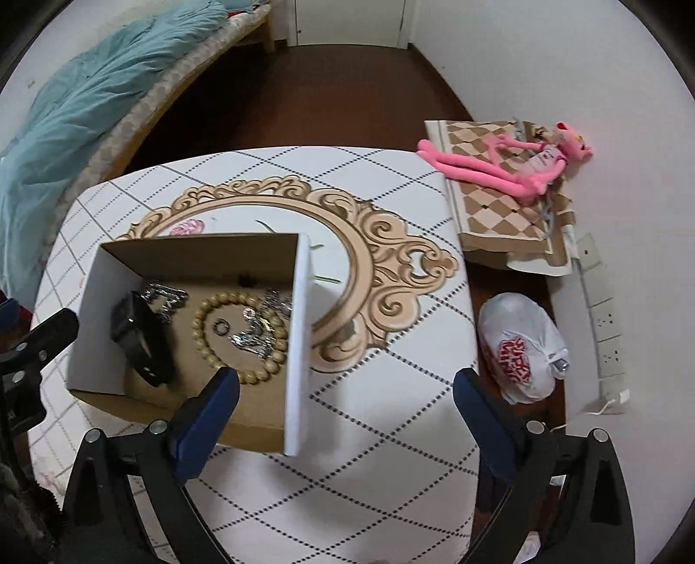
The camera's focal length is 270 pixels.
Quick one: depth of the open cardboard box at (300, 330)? 12.9 cm
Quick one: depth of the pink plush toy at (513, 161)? 60.0 cm
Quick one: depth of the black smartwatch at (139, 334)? 15.0 cm
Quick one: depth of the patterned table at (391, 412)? 18.3 cm
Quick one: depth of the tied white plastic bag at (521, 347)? 48.4 cm
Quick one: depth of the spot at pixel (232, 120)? 95.9 cm
